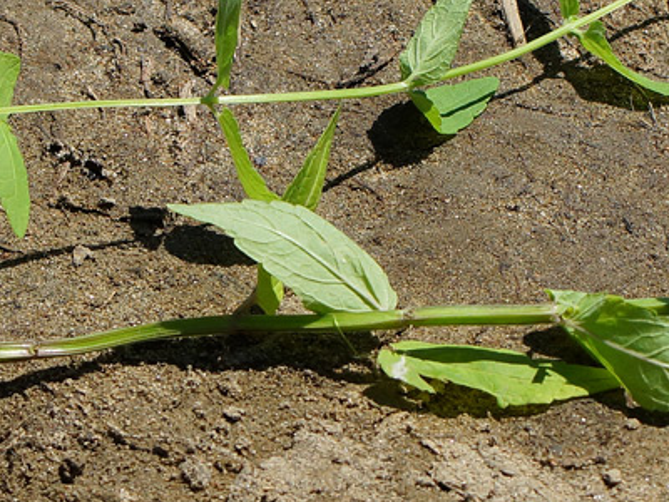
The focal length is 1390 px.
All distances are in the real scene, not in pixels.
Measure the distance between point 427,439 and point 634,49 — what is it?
1.06m

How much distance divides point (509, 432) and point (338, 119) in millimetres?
731

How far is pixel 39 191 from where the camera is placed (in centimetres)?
246

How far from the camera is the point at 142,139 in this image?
256 centimetres

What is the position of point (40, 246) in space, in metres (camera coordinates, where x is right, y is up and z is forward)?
(-0.51, 0.01, 2.38)

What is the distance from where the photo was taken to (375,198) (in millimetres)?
2489

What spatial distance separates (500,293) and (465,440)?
0.32 meters

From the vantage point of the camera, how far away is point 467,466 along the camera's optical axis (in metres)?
2.08

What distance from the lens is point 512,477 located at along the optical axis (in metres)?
2.06

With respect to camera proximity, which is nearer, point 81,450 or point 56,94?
point 81,450

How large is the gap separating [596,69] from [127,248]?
3.30 feet

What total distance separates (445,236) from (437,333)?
0.74 feet

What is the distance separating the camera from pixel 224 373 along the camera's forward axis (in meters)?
2.20

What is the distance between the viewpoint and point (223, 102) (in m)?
2.40

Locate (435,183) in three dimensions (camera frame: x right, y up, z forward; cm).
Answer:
(18, 12, 252)

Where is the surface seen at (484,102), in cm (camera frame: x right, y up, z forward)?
(27, 27, 262)

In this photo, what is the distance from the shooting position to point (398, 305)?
2.29m

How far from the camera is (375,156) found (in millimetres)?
2566

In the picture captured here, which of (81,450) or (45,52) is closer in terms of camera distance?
(81,450)

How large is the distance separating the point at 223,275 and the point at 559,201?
0.61m
